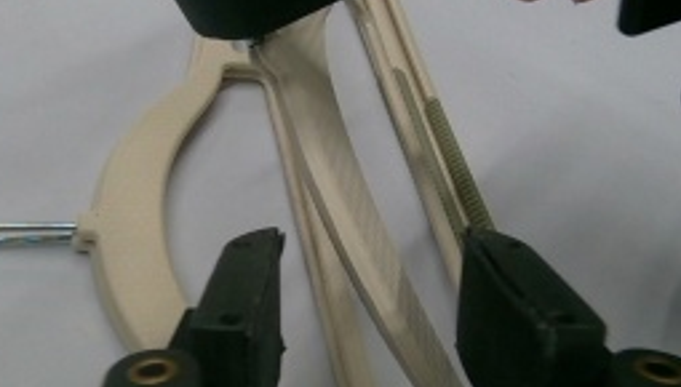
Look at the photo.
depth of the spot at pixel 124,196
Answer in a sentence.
The distance between the lens and the spot at pixel 124,196 is 17.5 centimeters.

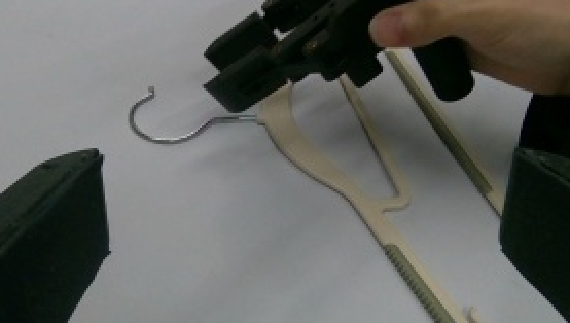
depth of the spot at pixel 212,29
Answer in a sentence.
The distance between the lens and the spot at pixel 212,29 is 35.3 centimeters.

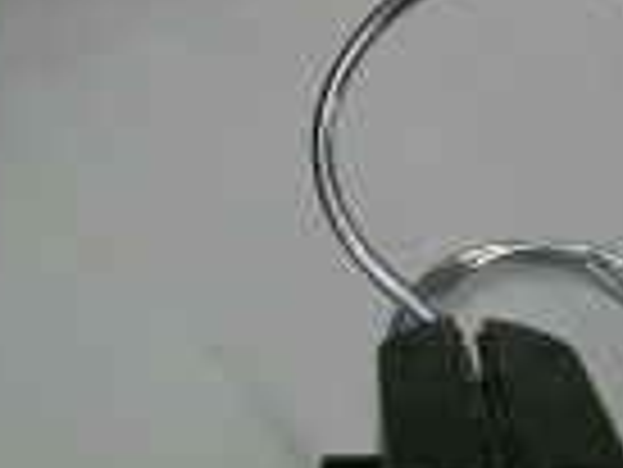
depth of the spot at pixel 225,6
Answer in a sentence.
The distance between the lens and the spot at pixel 225,6 is 24.3 centimeters.

